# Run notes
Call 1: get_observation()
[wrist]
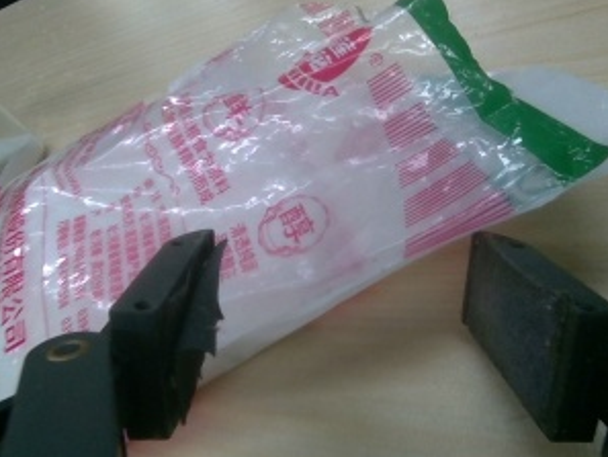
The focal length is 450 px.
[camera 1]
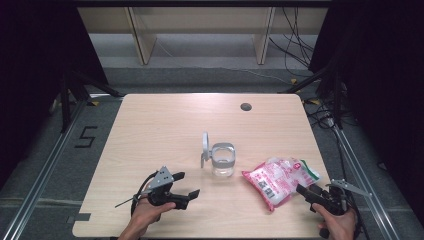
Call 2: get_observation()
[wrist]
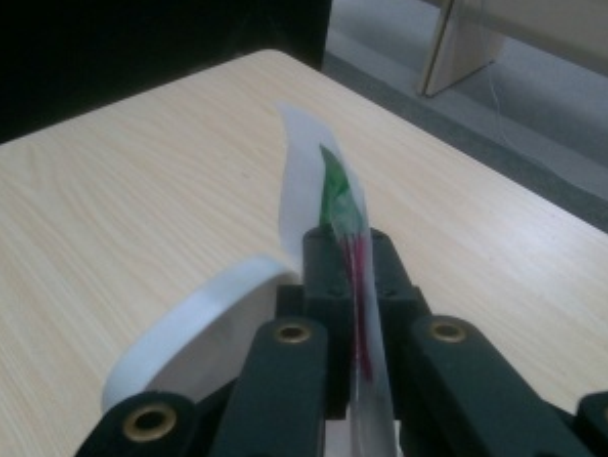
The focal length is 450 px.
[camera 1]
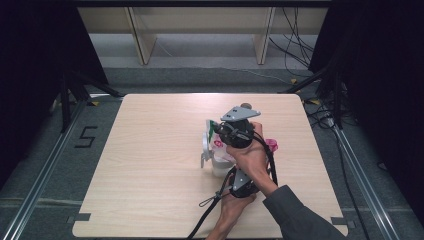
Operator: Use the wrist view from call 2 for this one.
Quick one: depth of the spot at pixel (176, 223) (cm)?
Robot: 37.8 cm.
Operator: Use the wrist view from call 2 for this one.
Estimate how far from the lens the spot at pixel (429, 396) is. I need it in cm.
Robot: 6.2 cm.
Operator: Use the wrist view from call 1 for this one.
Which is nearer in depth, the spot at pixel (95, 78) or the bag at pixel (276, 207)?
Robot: The bag at pixel (276, 207).
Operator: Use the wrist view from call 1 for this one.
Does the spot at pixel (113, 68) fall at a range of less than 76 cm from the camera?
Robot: Yes.
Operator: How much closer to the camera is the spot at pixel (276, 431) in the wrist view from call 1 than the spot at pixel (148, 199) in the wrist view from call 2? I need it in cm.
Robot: 27.2 cm.
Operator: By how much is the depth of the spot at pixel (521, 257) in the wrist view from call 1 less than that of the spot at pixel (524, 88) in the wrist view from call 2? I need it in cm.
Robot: 182.9 cm.
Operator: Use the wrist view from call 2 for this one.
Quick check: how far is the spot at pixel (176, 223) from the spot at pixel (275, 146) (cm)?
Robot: 14.0 cm.
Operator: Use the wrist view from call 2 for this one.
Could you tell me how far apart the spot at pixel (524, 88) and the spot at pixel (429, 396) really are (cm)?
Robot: 216.1 cm.
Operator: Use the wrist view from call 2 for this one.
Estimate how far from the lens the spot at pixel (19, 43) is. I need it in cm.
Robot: 78.7 cm.
